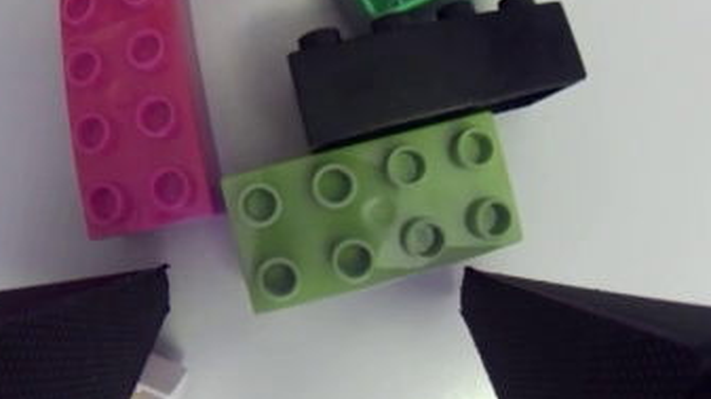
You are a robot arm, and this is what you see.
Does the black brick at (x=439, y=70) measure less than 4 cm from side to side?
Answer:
Yep.
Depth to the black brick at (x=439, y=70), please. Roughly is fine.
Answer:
9 cm.
